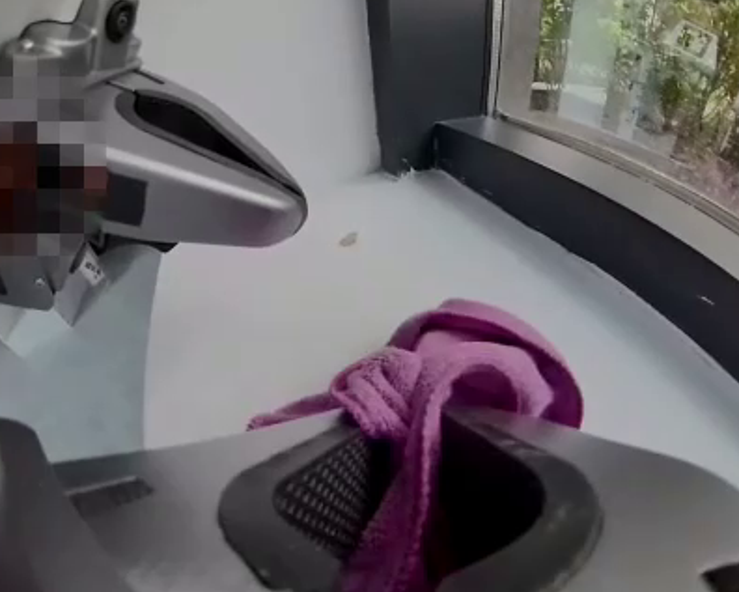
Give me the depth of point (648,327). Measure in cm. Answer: About 11.9 cm.
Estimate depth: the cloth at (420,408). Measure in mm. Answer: About 92 mm.
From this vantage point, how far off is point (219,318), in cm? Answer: About 18.8 cm.
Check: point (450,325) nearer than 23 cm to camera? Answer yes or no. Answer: Yes.
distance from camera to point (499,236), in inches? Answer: About 7.7 in.
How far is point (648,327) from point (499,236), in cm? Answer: About 12.1 cm.
